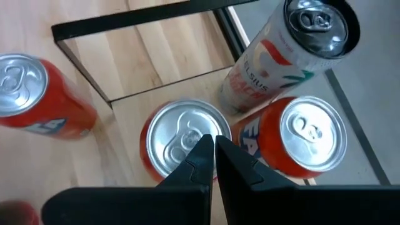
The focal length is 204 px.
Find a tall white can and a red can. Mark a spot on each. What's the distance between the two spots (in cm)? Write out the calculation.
Tall white can: at (281, 53), depth ≈ 13.4 cm
Red can: at (181, 145), depth ≈ 12.3 cm
Offset in the image plane ≈ 8.8 cm
Depth offset = 13.4 - 12.3 = 1.1 cm
Distance = √(offset in the image plane² + depth offset²) = √(8.8² + 1.1²) = 8.9 cm
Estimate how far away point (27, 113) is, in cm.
15.9
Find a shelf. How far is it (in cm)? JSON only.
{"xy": [169, 53], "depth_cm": 32.4}
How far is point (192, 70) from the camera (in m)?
0.324
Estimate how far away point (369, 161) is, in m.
1.308
